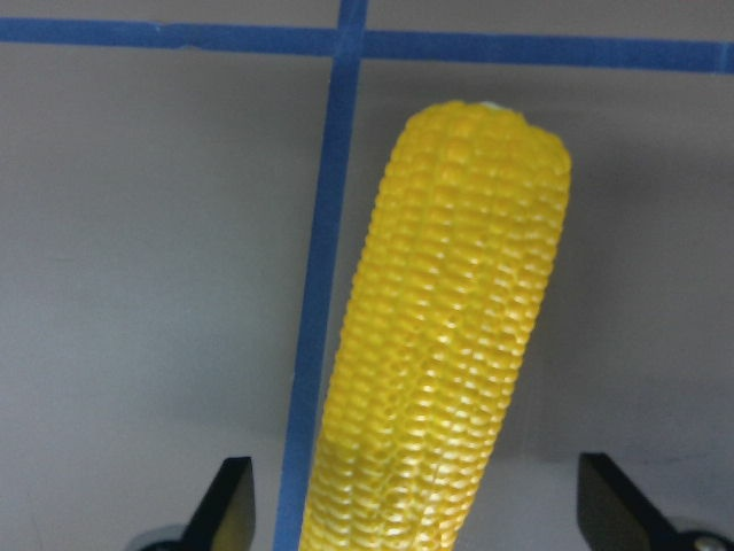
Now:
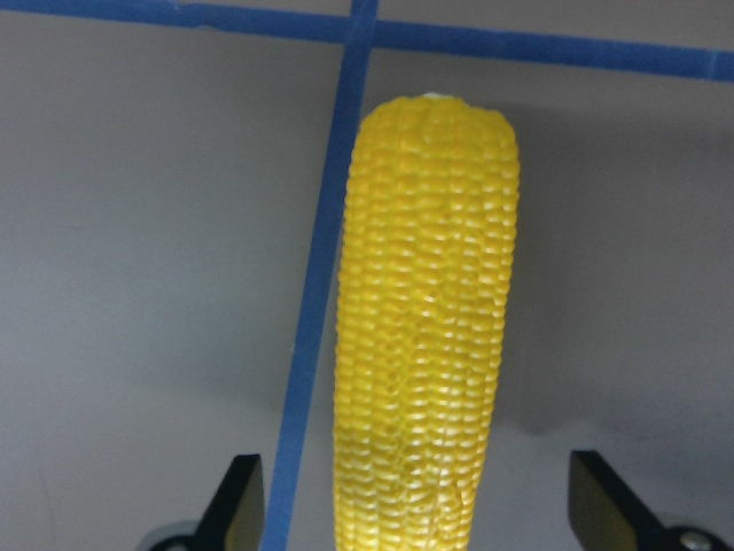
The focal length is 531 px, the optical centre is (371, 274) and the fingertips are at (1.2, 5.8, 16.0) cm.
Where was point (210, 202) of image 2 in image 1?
[199, 227]
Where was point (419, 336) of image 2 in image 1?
[429, 362]
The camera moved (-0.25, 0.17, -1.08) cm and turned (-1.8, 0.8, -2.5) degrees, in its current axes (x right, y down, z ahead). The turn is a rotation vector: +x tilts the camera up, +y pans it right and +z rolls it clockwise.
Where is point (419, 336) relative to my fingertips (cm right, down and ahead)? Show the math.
Same point in image 1: (429, 362)
Lens distortion: small
With the camera's turn undone = (429, 362) rotated by (1.8, -0.8, 2.5) degrees = (418, 347)
Parallax in y = 347 - 336 = 11 px
Pixels from centre = 347 - 274 = 73 px
Depth = (focal length · move down - pixels from centre · move ahead) / parallax = (531 · 0.17 - 73 · (-1.08)) / 11 = (90.27 - (-78.84)) / 11 = 169.11 / 11 = 15.4 cm
Right of the camera = (x - centre x) · depth / focal length = (419 - 371) · 15.4 / 531 = 1.4 cm
Down from the camera = (y - centre y) · depth / focal length = (336 - 274) · 15.4 / 531 = 1.8 cm
From the fingertips = (right, down, depth) - fingertips = (1.4, 1.8, 15.4) - (1.2, 5.8, 16.0) = (0.2, -4.0, -0.6) cm
Would closing now pinch that exact spot? no
